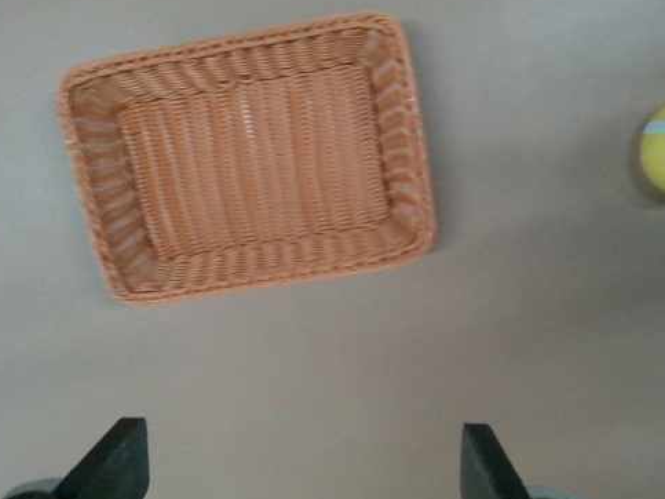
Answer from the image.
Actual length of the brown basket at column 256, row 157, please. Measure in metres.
approximately 0.343 m
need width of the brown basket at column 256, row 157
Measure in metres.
approximately 0.244 m
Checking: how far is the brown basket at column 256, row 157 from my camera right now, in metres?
approximately 0.580 m
